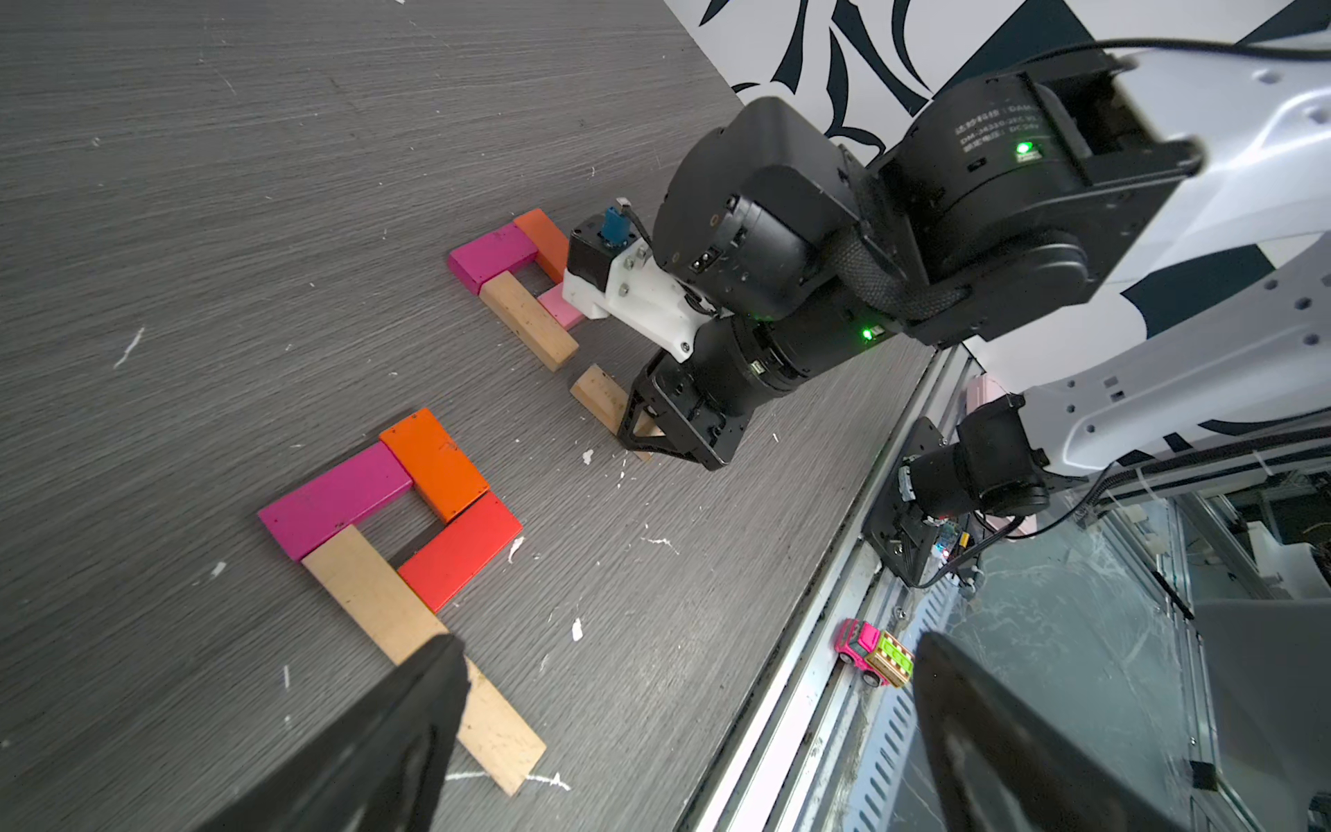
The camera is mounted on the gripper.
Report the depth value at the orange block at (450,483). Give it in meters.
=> 0.269 meters
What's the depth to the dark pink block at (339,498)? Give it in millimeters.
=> 241 millimeters
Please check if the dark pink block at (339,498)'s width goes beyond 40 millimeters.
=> no
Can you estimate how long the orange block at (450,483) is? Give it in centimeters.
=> 6.0 centimeters
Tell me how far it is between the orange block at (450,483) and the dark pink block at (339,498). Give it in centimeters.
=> 5.3 centimeters
